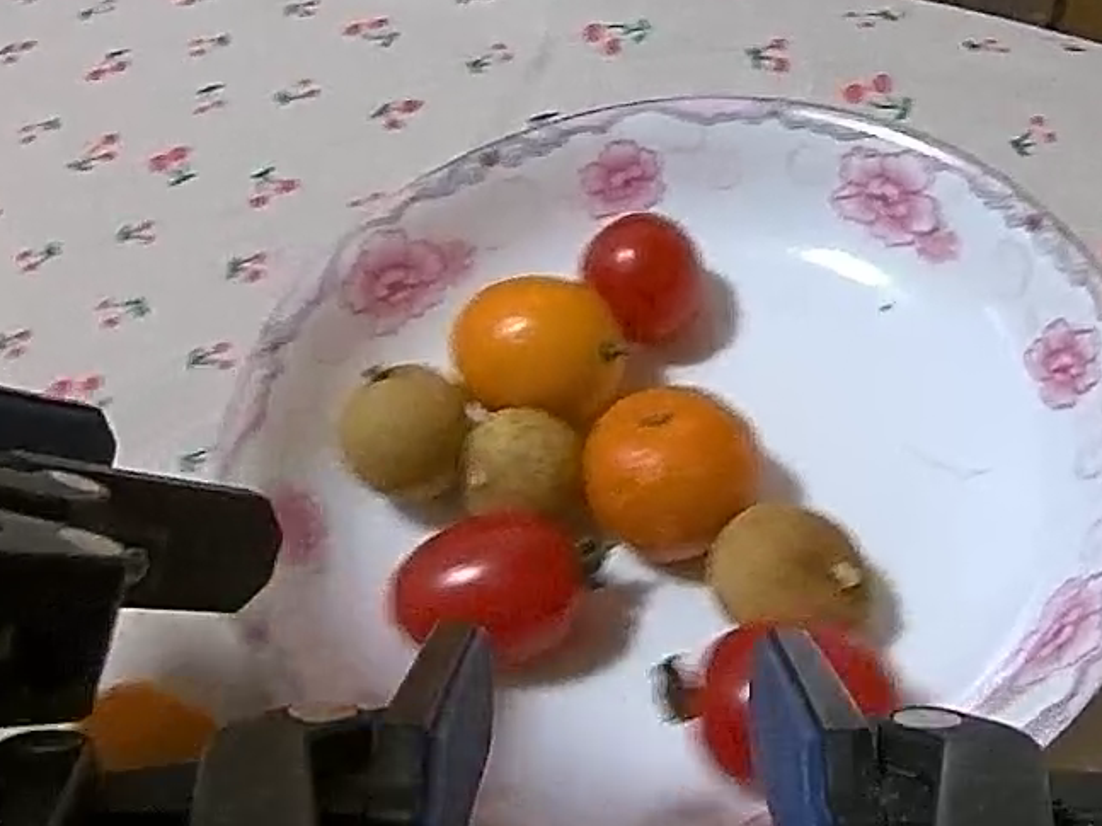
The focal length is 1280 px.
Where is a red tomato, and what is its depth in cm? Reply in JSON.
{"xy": [646, 273], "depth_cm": 27.2}
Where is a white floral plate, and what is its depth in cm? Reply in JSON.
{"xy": [929, 356], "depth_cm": 27.3}
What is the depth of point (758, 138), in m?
0.296
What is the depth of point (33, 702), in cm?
11.7
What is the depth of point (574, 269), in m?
0.300
